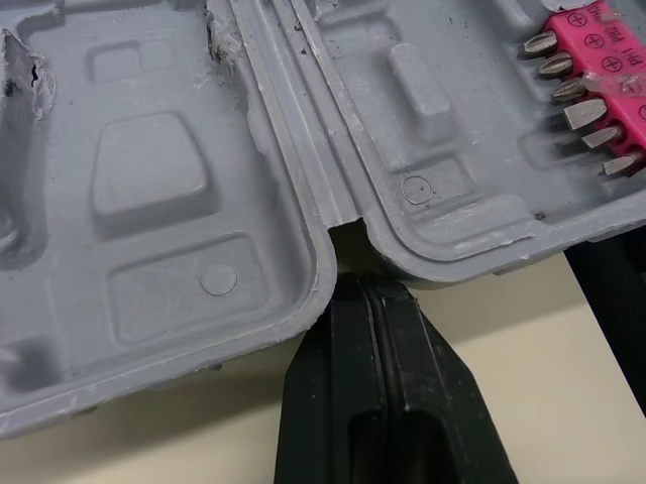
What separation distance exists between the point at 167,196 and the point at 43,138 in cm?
4.1

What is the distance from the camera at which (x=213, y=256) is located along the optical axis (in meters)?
0.09

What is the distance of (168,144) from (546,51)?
107mm

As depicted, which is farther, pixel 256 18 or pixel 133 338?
pixel 256 18

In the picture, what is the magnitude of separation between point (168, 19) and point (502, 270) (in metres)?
0.12

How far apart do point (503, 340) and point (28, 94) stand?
14.2 centimetres

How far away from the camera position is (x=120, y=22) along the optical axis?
0.12m

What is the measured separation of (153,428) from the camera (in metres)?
0.09

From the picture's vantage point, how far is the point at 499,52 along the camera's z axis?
0.11 m

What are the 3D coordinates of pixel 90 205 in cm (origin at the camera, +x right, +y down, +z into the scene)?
(-5.7, -1.0, 9.5)

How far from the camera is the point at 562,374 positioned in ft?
0.33

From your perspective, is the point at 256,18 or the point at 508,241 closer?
the point at 508,241

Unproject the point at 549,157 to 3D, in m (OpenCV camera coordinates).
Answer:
(0.060, -0.023, 0.104)

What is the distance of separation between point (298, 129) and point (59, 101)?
71 millimetres

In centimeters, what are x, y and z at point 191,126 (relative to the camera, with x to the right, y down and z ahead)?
(-3.6, -3.1, 10.4)

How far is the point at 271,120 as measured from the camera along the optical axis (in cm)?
9.1

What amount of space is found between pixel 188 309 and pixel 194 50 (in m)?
0.08

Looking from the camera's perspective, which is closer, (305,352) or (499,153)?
(305,352)

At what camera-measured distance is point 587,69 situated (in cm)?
10.1

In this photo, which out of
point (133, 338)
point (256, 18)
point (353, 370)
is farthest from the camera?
point (256, 18)

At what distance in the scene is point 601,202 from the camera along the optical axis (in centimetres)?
9.7

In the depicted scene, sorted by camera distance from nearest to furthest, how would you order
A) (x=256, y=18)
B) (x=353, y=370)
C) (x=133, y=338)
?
(x=353, y=370), (x=133, y=338), (x=256, y=18)

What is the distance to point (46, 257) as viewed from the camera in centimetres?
9.1
